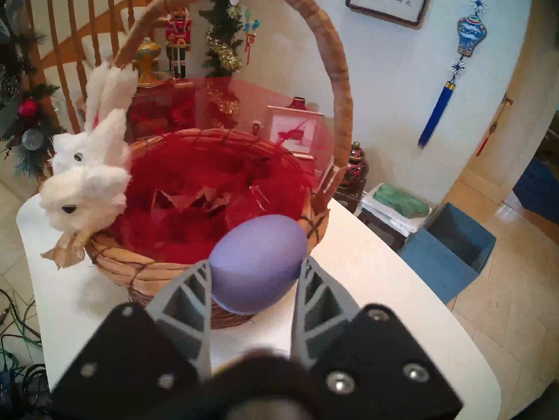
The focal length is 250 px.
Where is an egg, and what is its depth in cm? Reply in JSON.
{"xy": [254, 263], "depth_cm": 11.0}
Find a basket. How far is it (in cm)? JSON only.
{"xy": [130, 270], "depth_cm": 16.2}
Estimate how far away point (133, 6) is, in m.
1.07
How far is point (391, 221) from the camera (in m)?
1.14
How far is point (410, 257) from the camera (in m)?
1.12
